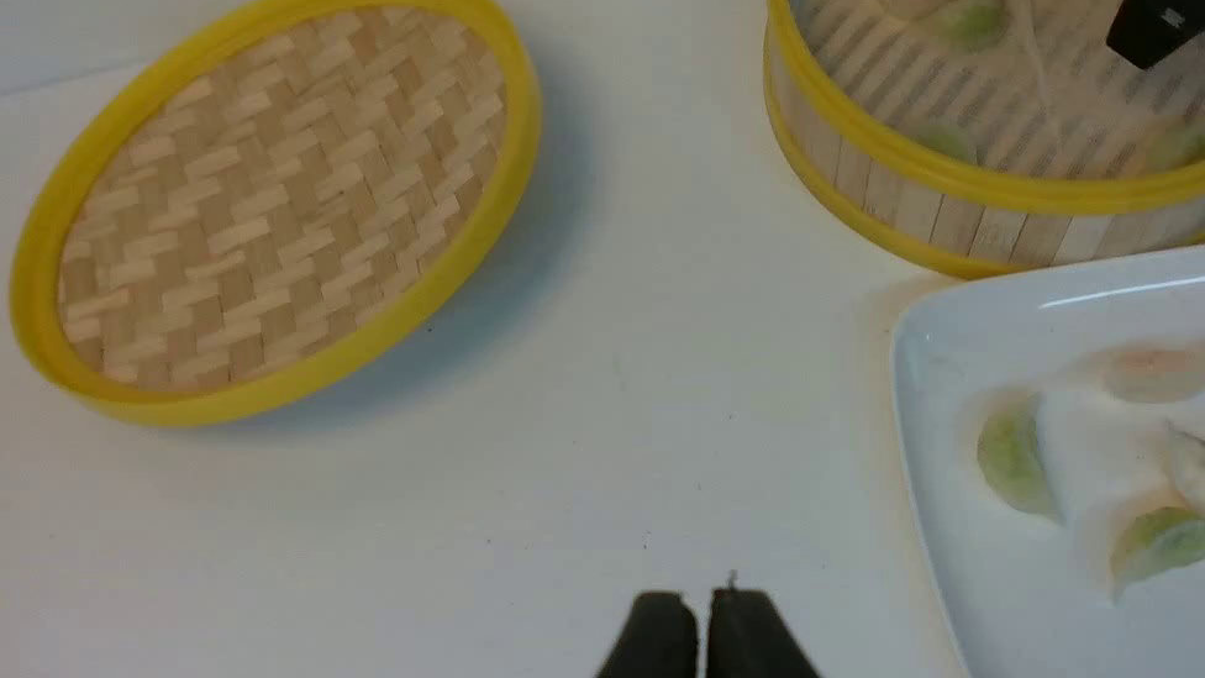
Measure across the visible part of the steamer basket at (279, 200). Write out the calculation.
Physical size ≈ 24.8 cm
Edge pixels: (31, 361), (520, 43)
Size in pixels = √((520 − 31)² + (361 − 43)²) = 583 px
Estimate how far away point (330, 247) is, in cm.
50.0
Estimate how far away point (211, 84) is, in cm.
57.0
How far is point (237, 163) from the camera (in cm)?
54.6
